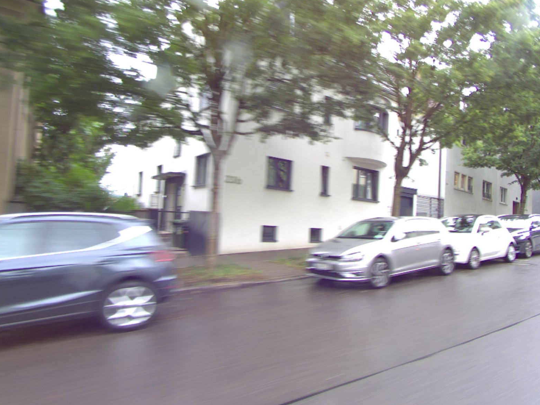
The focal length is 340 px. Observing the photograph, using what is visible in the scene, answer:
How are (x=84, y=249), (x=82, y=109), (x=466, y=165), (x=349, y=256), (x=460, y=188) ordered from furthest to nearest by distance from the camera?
(x=460, y=188), (x=466, y=165), (x=82, y=109), (x=349, y=256), (x=84, y=249)

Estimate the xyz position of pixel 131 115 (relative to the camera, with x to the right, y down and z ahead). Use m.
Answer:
(-3.27, -1.98, 8.01)

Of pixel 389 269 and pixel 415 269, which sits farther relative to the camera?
pixel 415 269

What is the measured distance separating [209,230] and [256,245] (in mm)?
4685

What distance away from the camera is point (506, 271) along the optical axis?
28.7 feet

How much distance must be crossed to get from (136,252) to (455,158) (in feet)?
75.9

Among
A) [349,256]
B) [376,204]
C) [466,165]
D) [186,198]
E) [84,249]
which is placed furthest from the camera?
[466,165]

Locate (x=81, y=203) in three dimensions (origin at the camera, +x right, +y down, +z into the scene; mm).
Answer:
(-6279, 31, 11161)

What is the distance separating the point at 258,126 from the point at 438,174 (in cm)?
1644

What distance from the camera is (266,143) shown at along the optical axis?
1315cm

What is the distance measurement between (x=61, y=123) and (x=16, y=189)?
5960 millimetres

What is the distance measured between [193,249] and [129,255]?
7.00m

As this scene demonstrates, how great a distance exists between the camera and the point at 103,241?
440cm

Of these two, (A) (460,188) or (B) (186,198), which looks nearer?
(B) (186,198)

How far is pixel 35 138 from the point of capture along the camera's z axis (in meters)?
17.0

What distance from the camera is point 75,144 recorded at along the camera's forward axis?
1412 cm

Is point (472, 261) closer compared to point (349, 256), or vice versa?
point (349, 256)

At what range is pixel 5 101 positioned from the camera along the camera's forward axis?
354 inches

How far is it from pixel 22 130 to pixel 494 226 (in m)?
15.9

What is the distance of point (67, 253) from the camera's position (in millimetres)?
4123

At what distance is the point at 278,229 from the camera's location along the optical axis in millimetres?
13427

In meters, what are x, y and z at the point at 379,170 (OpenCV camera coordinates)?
(5.42, -1.51, 17.13)

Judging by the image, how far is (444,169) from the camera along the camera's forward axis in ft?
70.6
